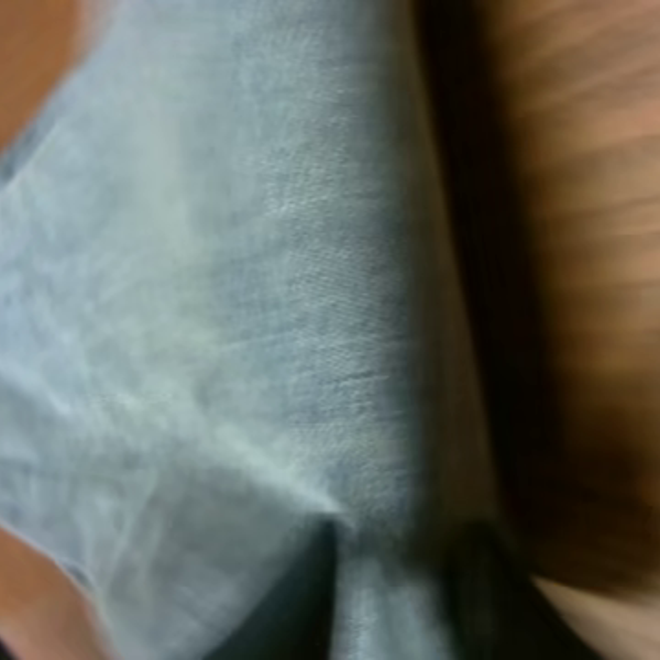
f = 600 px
Prompt: Is the tool tip left of the denim seen at (169, 299)? Write 1 for yes and 0 for no.
Response: 0

Prompt: Distance from the jaw tips to the denim seen at (169, 299) along the approach axis?
Response: 12.6 cm.

